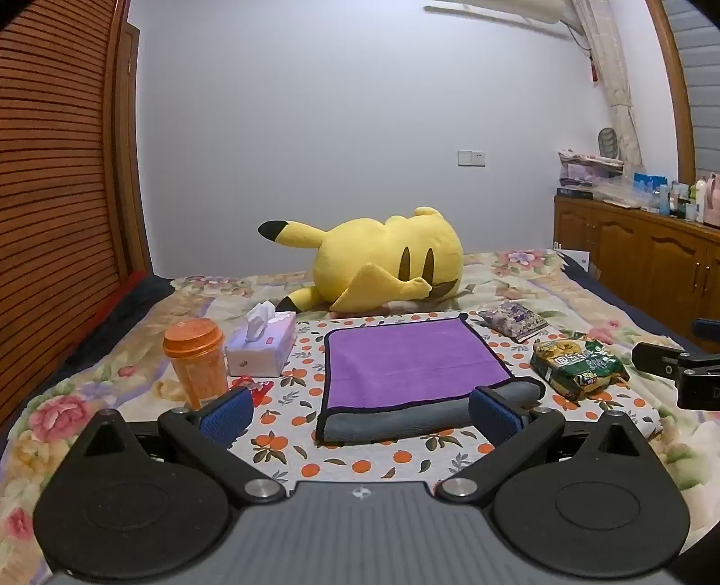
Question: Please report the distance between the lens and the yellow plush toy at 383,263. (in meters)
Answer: Somewhere near 0.805 m.

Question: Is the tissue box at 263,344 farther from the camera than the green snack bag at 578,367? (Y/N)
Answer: Y.

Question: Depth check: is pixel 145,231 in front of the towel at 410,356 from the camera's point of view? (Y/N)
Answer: N.

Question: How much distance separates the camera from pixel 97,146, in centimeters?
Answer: 65.0 cm, roughly.

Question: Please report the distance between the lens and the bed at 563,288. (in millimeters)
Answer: I'd estimate 920 mm.

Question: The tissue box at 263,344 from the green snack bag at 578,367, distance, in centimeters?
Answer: Around 49.8 cm, point to point.

